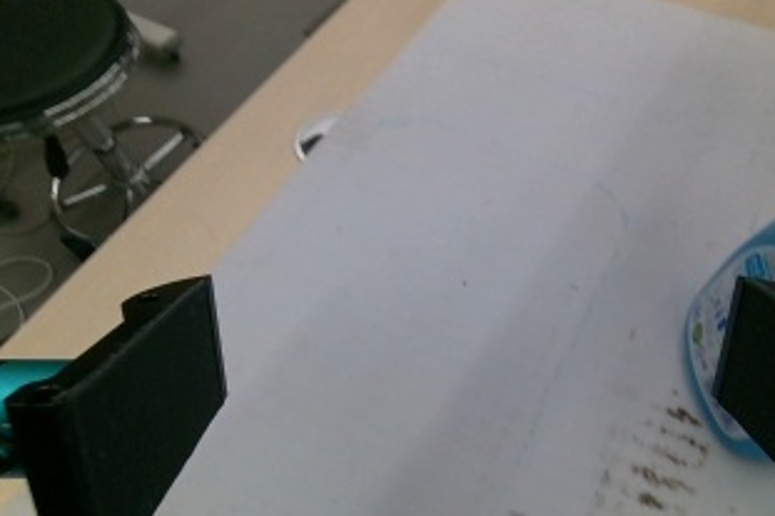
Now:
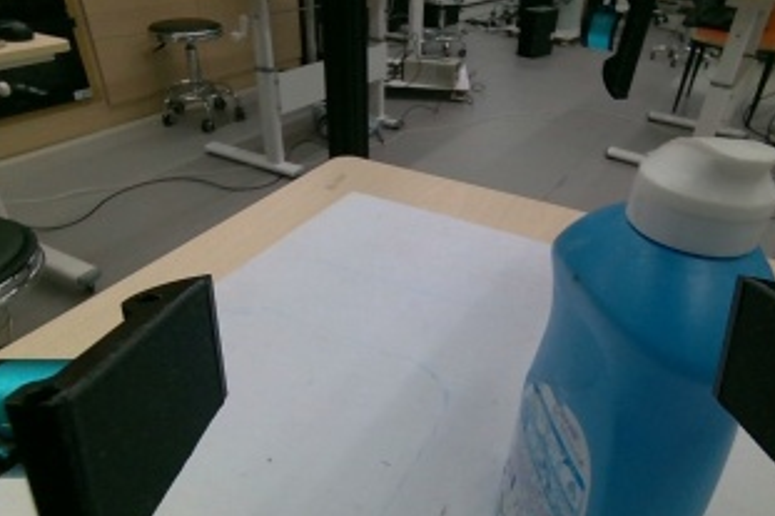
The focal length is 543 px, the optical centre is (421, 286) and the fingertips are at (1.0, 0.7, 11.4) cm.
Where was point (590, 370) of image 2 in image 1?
out of view
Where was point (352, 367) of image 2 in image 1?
[524, 185]
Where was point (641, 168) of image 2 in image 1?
out of view
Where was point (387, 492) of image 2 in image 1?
[577, 314]
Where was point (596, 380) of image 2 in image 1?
out of view
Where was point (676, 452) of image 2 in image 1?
out of view
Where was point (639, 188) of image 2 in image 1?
out of view
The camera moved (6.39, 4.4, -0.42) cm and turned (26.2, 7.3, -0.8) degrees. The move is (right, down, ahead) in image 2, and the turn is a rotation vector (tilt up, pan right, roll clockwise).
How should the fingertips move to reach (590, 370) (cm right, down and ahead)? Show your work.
In image 1: out of view, so can't triangulate
Depth ≈ 15.3 cm
Right of the camera = (x - centre x) * depth / focal length = (590 - 421) * 15.3 / 543 = 4.8 cm
Down from the camera = (y - centre y) * depth / focal length = (370 - 286) * 15.3 / 543 = 2.4 cm
From the fingertips = (right, down, depth) - fingertips = (4.8, 2.4, 15.3) - (1.0, 0.7, 11.4) = (3.8, 1.7, 3.9) cm
If I closed now, would that point be between the fingertips? no
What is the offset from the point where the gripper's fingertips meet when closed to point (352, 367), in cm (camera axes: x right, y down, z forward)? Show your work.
In image 1: (524, 185)
Lens distortion: small
Without the rotation = (524, 185) rotated by (-26.2, -7.3, 0.8) degrees = (454, 439)
Shift in x = 454 - 352 = 102 px
Pixels from centre = 454 - 421 = 33 px
Depth = (focal length * move right - pixels from centre * move ahead) / shift = (543 * 6.39 - 33 * (-0.42)) / 102 = (3469.77 - (-13.86)) / 102 = 3483.63 / 102 = 34.2 cm
Right of the camera = (x - centre x) * depth / focal length = (352 - 421) * 34.2 / 543 = -4.3 cm
Down from the camera = (y - centre y) * depth / focal length = (367 - 286) * 34.2 / 543 = 5.1 cm
From the fingertips = (right, down, depth) - fingertips = (-4.3, 5.1, 34.2) - (1.0, 0.7, 11.4) = (-5.3, 4.4, 22.8) cm
If I closed now, would that point be between the fingertips? no
